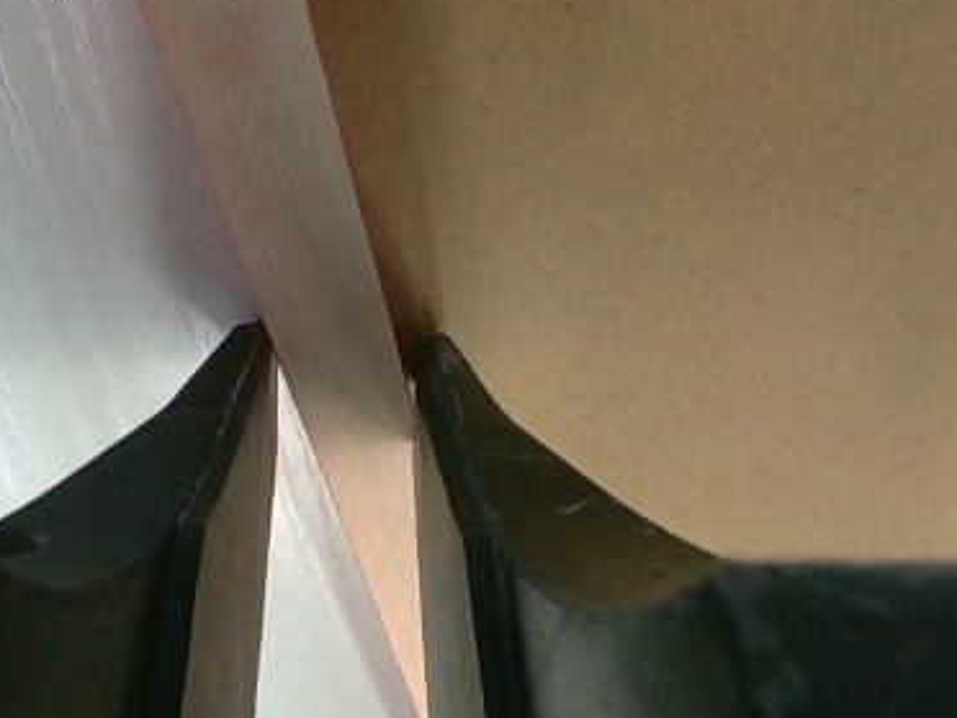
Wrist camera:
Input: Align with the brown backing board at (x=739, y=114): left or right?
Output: I'd say right.
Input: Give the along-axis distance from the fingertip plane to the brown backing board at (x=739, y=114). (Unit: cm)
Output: Roughly 1.9 cm ahead of the tips.
